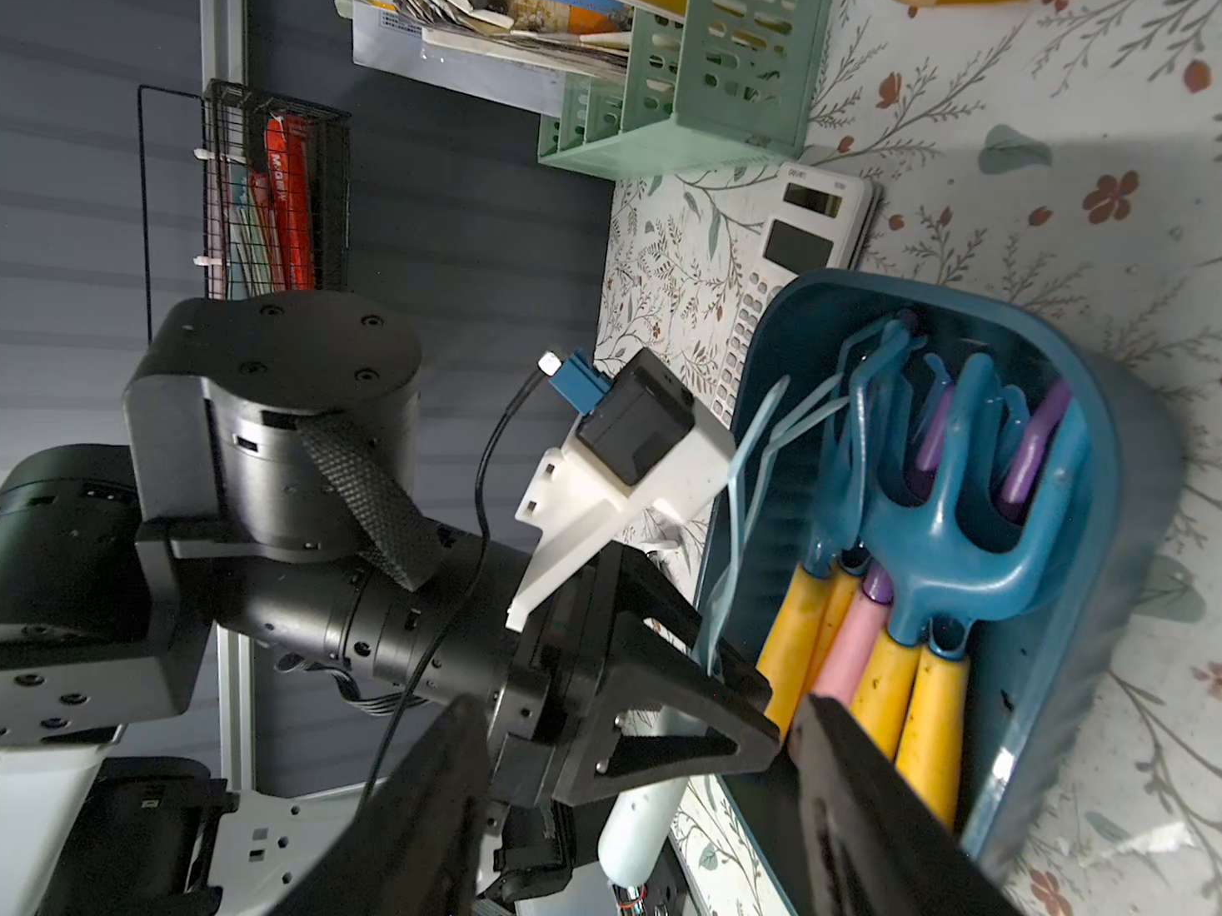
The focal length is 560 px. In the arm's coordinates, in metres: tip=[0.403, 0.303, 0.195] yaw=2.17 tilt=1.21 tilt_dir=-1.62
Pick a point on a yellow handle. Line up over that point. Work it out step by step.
Yellow handle: at (932, 737)
Spot straight below the gripper: (1070, 648)
Offset right in the image ≈ -0.072 m
Offset up in the image ≈ -0.051 m
Image right, in the arm's axes = (cos(yaw), sin(yaw)) = (cos(2.17), sin(2.17)) = (-0.564, 0.826)
Image up, in the arm's axes = (-sin(yaw), cos(yaw)) = (-0.826, -0.564)
Move = offset right · image right + offset up · image up = -0.072 · (-0.564, 0.826) + (-0.051) · (-0.826, -0.564) = (0.083, -0.031) m
Target = tip + move = (0.403, 0.303) + (0.083, -0.031) = (0.486, 0.272) m
Distance to move = √(0.083² + (-0.031)²) = 0.089 m
Lined up to begin with (within 0.02 m)? 0.089 ≥ 0.02, so no
